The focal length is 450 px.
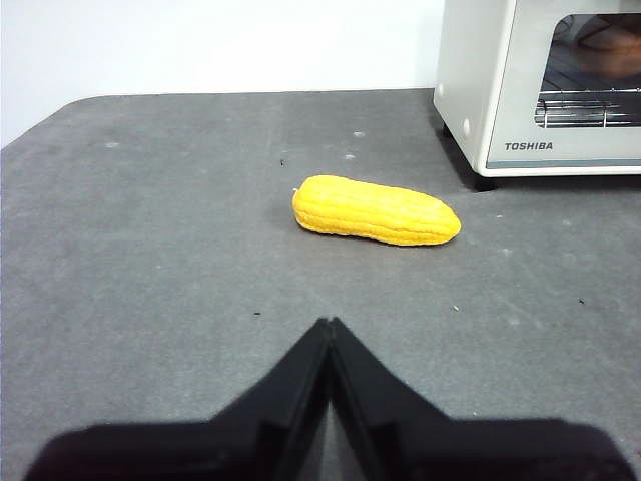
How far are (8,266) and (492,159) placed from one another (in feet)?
1.333

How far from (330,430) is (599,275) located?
0.230 metres

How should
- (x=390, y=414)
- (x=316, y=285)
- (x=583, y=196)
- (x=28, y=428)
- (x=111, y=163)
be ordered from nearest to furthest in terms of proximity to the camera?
(x=390, y=414) → (x=28, y=428) → (x=316, y=285) → (x=583, y=196) → (x=111, y=163)

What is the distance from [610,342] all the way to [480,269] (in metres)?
0.094

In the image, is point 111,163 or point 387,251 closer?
point 387,251

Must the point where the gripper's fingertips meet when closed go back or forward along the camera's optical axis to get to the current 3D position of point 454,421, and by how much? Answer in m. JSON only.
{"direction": "back", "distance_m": 0.065}

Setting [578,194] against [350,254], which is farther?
[578,194]

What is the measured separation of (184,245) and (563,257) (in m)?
0.297

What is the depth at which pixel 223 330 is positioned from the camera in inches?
11.48

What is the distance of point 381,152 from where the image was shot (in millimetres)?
523

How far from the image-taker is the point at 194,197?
1.442 ft

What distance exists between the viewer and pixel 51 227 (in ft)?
1.302

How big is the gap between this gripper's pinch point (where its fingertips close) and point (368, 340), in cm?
16.3

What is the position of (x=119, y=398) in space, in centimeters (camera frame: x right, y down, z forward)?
(-11.4, 8.6, 25.0)

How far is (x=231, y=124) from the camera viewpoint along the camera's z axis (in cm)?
60.5

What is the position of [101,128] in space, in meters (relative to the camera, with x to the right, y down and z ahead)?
(-0.296, -0.147, 0.598)

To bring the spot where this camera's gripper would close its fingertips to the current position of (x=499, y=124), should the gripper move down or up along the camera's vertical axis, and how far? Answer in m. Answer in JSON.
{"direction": "up", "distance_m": 0.129}

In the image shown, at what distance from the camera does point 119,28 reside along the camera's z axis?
0.669 metres

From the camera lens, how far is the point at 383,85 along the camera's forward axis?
0.732 meters

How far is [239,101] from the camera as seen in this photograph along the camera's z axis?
0.688 m

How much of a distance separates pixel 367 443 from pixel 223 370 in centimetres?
20.8

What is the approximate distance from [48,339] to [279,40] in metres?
0.552

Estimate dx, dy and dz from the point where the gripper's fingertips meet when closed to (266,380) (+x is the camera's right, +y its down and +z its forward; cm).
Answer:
(-1.3, -0.1, -3.0)

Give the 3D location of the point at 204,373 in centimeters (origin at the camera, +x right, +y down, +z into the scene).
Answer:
(-7.1, 7.6, 26.3)

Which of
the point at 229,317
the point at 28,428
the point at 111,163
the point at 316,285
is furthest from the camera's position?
the point at 111,163

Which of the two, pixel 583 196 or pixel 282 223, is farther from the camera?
pixel 583 196

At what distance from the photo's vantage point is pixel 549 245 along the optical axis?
0.362 m
